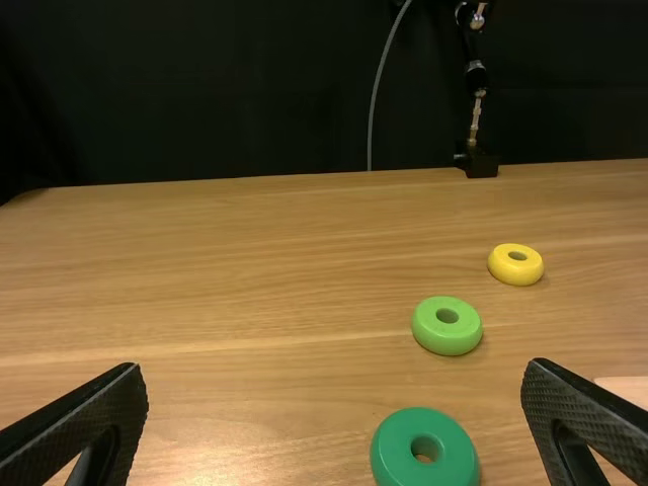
### At what distance from the camera does point column 137, row 132 appear? Round it.
25 inches

### At what distance from the camera does point column 277, row 375 appear? Round it.
11 inches

### At what distance from the camera does point column 273, row 444 appear? Round it.
9 inches

### At what distance from the camera does point column 549, row 284 appear? Round it.
14 inches

